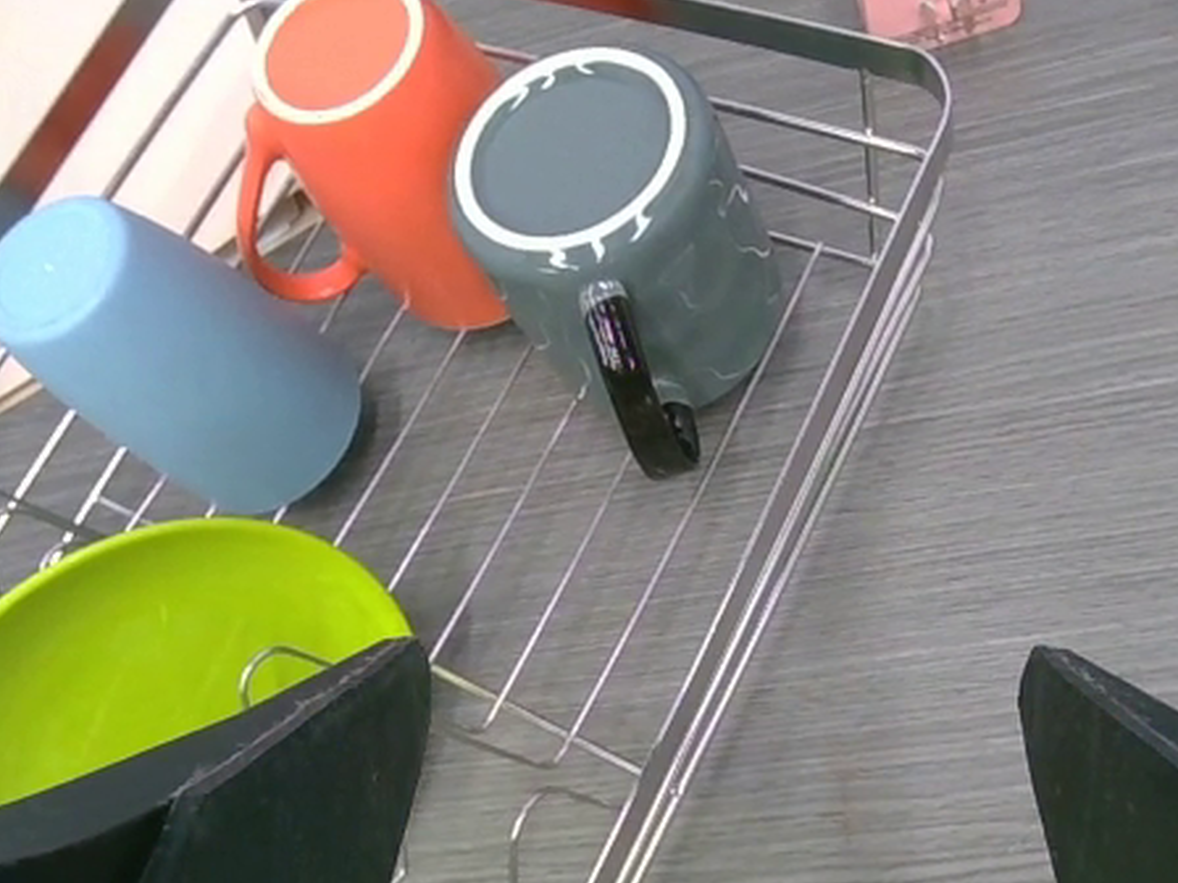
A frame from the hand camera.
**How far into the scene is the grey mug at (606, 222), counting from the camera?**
28.2 cm

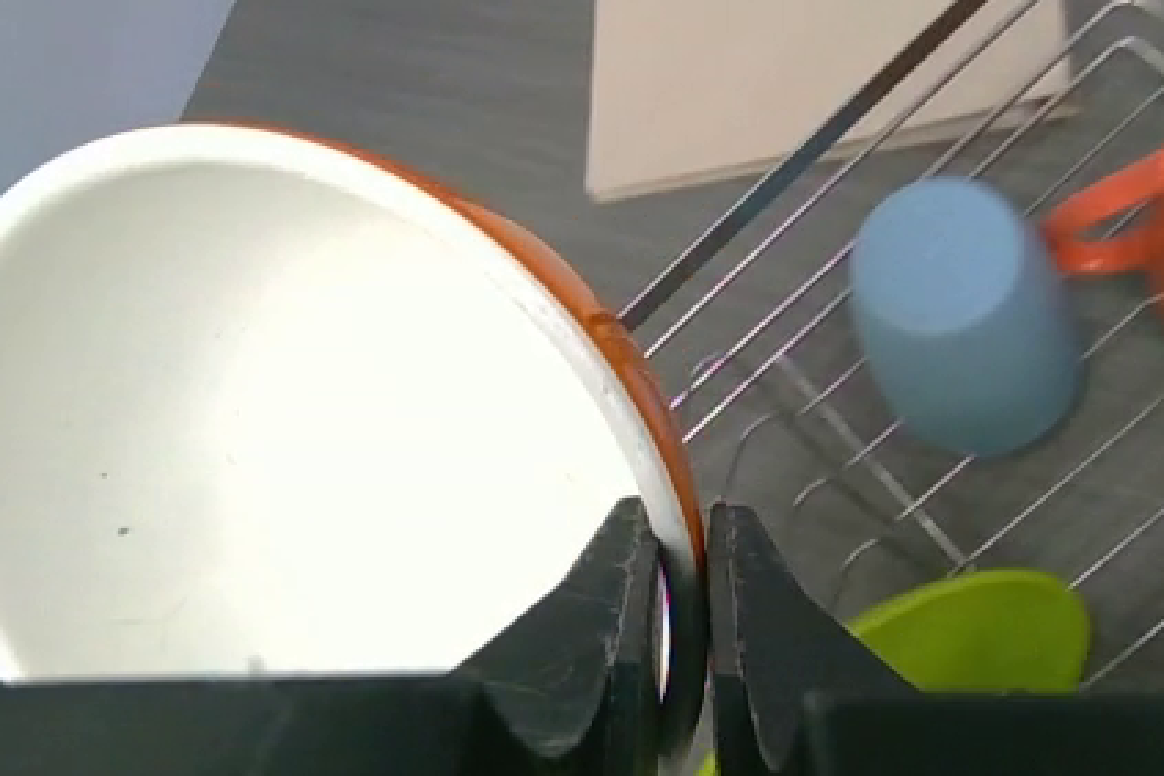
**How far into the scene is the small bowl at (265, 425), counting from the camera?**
16.6 cm

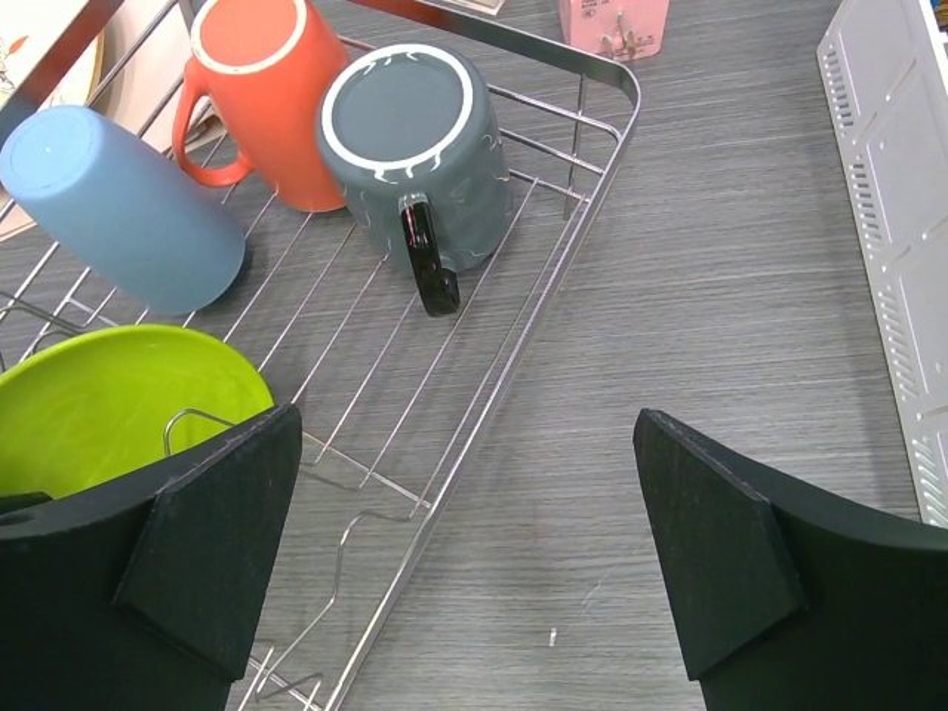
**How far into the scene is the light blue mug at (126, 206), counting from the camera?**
27.0 cm

